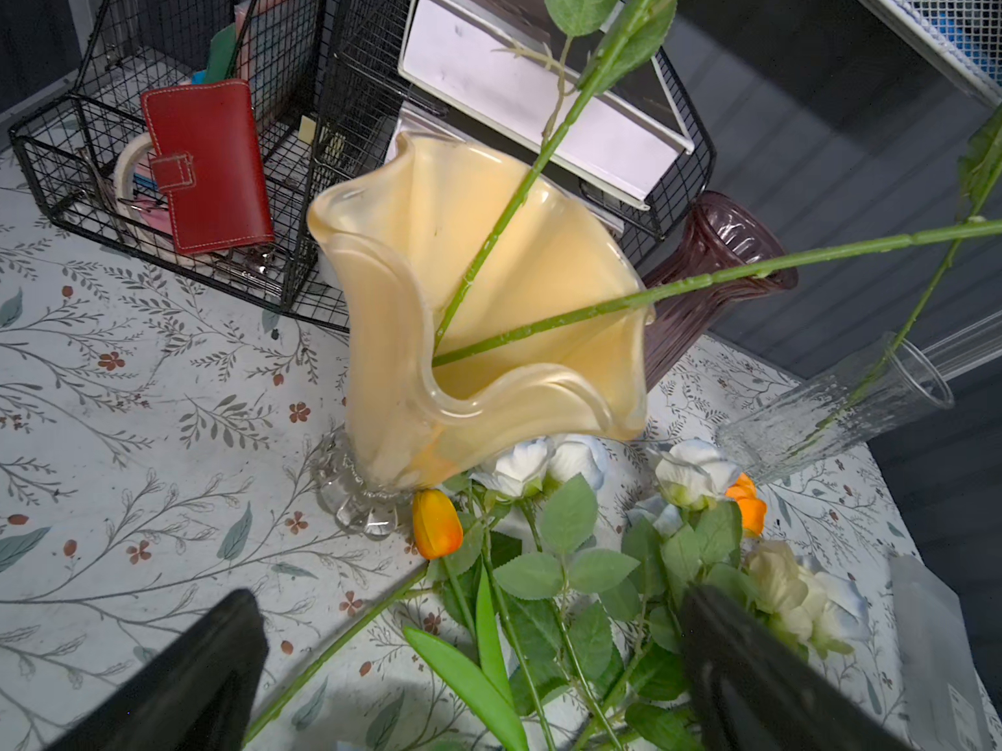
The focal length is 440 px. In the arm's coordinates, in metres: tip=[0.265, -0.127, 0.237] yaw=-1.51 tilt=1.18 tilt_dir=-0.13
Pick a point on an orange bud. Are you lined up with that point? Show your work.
Orange bud: pixel (436, 522)
Spot straight below the gripper: (311, 686)
Gap right in the picture ~ 0.059 m
Gap up in the picture ~ 0.088 m
Picture right, in the arm's axes = (cos(yaw), sin(yaw)) = (cos(-1.51), sin(-1.51)) = (0.061, -0.998)
Picture up, in the arm's axes = (-sin(yaw), cos(yaw)) = (0.998, 0.061)
Move = gap right * picture right + gap up * picture up = 0.059 * (0.061, -0.998) + 0.088 * (0.998, 0.061) = (0.091, -0.054) m
Goal = tip + move = (0.265, -0.127) + (0.091, -0.054) = (0.356, -0.181) m
Length of the move = sqrt(0.091**2 + (-0.054)**2) = 0.106 m
Lined up (within 0.02 m)? 0.106 >= 0.02, so no
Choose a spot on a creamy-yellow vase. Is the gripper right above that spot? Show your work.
Creamy-yellow vase: pixel (401, 225)
Spot straight below the gripper: (311, 686)
Gap right in the picture ~ -0.023 m (measured in the arm's xy plane; from this camera angle, the point appears right of the landing spot)
Gap up in the picture ~ 0.143 m
Picture right, in the arm's axes = (cos(yaw), sin(yaw)) = (cos(-1.51), sin(-1.51)) = (0.061, -0.998)
Picture up, in the arm's axes = (-sin(yaw), cos(yaw)) = (0.998, 0.061)
Move = gap right * picture right + gap up * picture up = -0.023 * (0.061, -0.998) + 0.143 * (0.998, 0.061) = (0.141, 0.032) m
Goal = tip + move = (0.265, -0.127) + (0.141, 0.032) = (0.406, -0.095) m
Length of the move = sqrt(0.141**2 + 0.032**2) = 0.145 m
Lined up (within 0.02 m)? 0.145 >= 0.02, so no
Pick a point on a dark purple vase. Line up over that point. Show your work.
Dark purple vase: pixel (708, 250)
Spot straight below the gripper: (311, 686)
Gap right in the picture ~ 0.203 m
Gap up in the picture ~ 0.240 m
Picture right, in the arm's axes = (cos(yaw), sin(yaw)) = (cos(-1.51), sin(-1.51)) = (0.061, -0.998)
Picture up, in the arm's axes = (-sin(yaw), cos(yaw)) = (0.998, 0.061)
Move = gap right * picture right + gap up * picture up = 0.203 * (0.061, -0.998) + 0.240 * (0.998, 0.061) = (0.252, -0.188) m
Goal = tip + move = (0.265, -0.127) + (0.252, -0.188) = (0.517, -0.315) m
Length of the move = sqrt(0.252**2 + (-0.188)**2) = 0.314 m
Lined up before the move (within 0.02 m)? 0.314 >= 0.02, so no
